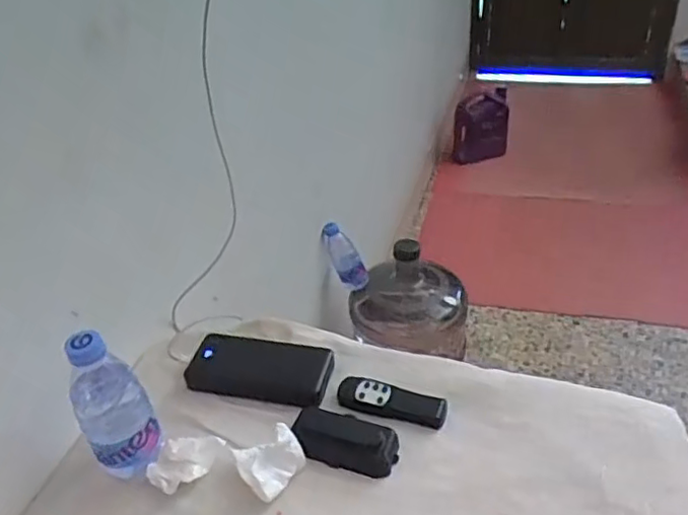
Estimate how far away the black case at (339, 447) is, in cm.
62.0
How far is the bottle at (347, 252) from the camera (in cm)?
140.8
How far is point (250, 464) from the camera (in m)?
0.59
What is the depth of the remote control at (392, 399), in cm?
66.3
